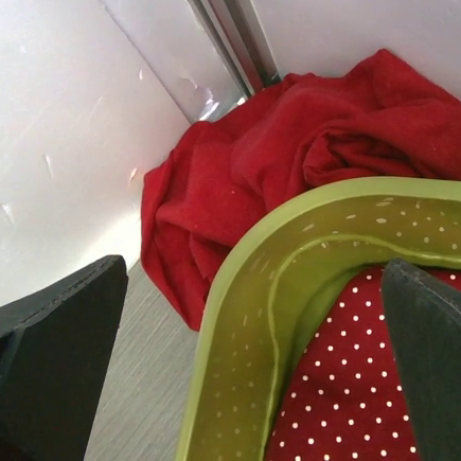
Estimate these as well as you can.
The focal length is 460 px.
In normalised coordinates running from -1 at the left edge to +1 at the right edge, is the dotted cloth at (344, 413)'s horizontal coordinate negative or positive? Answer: positive
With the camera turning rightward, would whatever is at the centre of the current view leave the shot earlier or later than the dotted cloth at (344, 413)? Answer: earlier
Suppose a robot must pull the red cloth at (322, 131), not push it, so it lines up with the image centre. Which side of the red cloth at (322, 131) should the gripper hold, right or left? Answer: left
